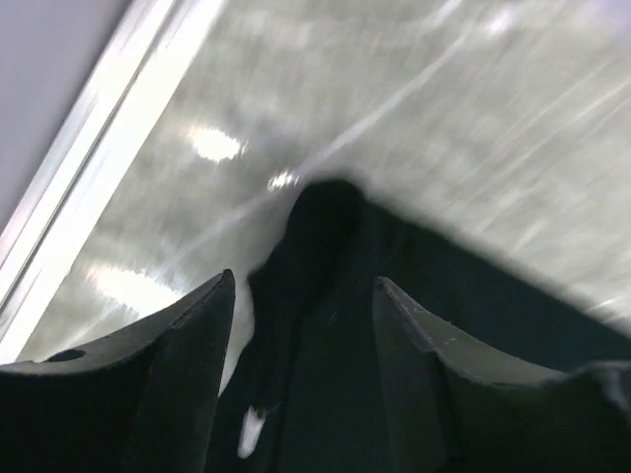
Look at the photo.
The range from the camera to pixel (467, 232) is 25.5 centimetres.
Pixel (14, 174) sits 21.3 centimetres from the camera.
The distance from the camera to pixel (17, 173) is 21.4 centimetres.
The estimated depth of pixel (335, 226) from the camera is 23.7 centimetres.
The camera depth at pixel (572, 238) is 26.8 centimetres.
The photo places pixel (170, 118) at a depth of 21.8 centimetres.
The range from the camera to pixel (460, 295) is 25.9 centimetres.
